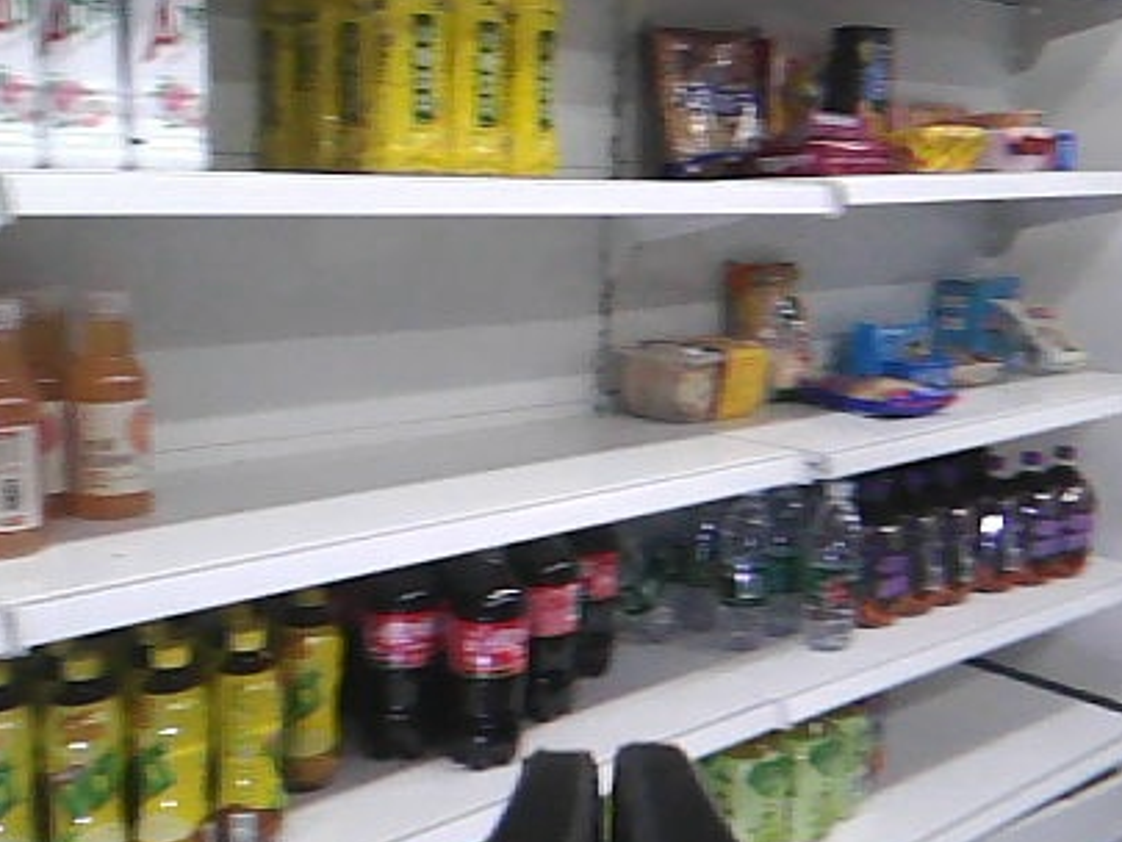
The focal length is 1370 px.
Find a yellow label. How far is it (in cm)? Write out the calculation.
Position in the image: (250, 702)
Endpoints: (250, 677), (250, 807)
Span in pixels = 807 - 677 = 130 px
Real span ≈ 11.8 cm
Depth = focal length · real span / span in pixels = 1370 · 11.8 / 130 = 124.4 cm
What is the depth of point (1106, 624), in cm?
255.1
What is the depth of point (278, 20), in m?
1.270
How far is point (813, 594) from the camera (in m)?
1.799
